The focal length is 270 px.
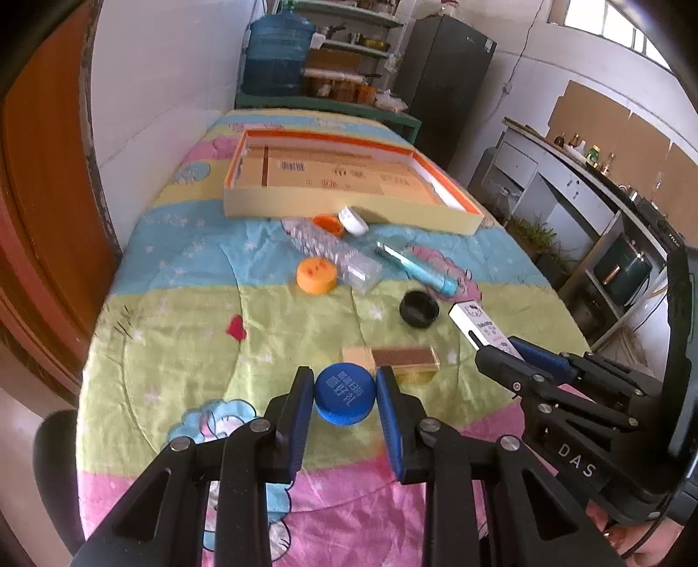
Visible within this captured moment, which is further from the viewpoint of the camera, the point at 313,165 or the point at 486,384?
the point at 313,165

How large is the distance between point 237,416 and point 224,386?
0.019m

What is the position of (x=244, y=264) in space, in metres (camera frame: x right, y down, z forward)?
(-0.078, -0.031, 0.196)

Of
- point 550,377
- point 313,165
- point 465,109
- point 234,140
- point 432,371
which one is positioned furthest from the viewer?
point 465,109

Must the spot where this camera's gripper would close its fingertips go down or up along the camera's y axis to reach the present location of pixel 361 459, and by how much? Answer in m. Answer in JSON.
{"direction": "down", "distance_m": 0.049}

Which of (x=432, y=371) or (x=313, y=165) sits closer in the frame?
(x=432, y=371)

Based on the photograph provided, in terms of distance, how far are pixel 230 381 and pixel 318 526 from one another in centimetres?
9.3

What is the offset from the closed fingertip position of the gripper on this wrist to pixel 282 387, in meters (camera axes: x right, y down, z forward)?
(-0.035, 0.012, 0.013)

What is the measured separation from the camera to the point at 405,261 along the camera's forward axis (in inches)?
9.06

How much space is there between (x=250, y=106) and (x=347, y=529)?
123.6cm

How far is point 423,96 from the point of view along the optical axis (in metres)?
1.566

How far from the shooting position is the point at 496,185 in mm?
1368

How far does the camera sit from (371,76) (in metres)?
1.520

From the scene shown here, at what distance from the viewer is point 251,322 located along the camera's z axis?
16.6 cm

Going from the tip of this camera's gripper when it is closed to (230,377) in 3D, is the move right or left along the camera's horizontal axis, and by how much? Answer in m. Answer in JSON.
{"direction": "left", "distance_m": 0.065}

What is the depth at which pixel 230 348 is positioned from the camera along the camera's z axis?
15.0cm

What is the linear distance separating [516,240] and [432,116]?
132.0 cm

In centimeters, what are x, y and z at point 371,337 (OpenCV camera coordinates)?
(1.7, 2.3, 18.2)

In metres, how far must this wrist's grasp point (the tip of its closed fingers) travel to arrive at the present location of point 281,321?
0.064

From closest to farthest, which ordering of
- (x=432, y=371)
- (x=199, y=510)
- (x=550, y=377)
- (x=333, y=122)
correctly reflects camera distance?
1. (x=199, y=510)
2. (x=550, y=377)
3. (x=432, y=371)
4. (x=333, y=122)

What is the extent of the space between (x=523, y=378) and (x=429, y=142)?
2.396 meters

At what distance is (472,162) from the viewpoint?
1974mm

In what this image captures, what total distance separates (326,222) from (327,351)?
12.8 centimetres

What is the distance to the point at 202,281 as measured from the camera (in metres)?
0.176

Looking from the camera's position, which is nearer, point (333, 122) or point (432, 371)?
point (432, 371)

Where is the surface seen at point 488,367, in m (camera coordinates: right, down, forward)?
(0.088, 0.039, 0.145)

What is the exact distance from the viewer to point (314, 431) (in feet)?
0.434
